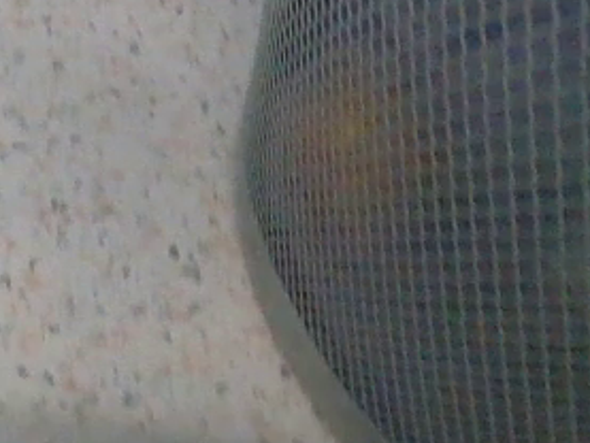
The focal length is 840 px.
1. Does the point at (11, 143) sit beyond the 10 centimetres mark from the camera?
Yes
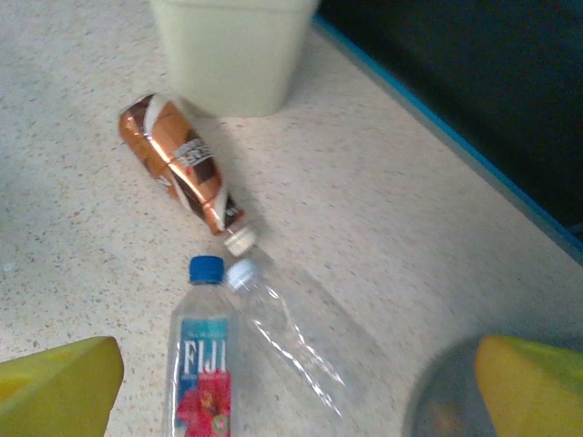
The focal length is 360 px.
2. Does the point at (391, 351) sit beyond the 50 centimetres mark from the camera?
No
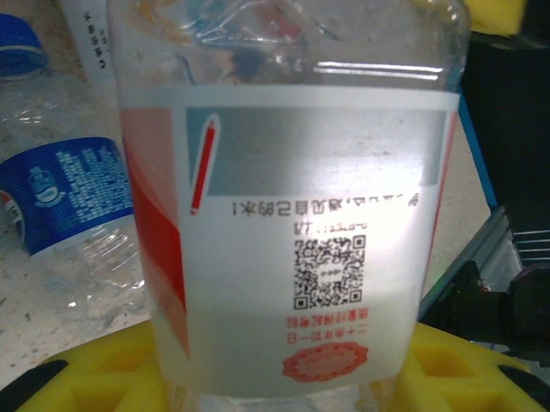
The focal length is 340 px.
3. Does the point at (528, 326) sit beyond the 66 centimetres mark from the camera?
No
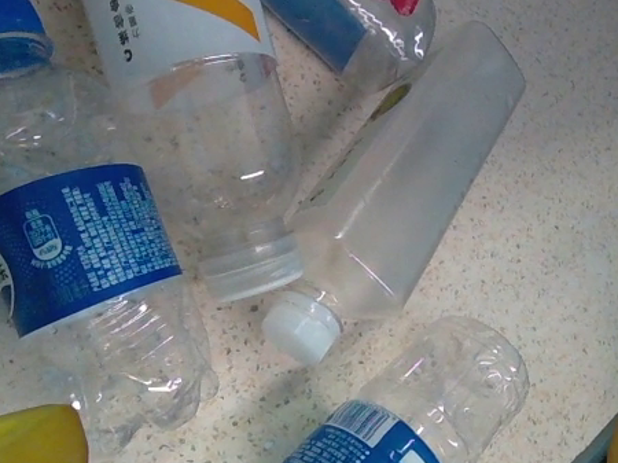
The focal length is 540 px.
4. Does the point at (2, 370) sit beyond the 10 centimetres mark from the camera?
Yes
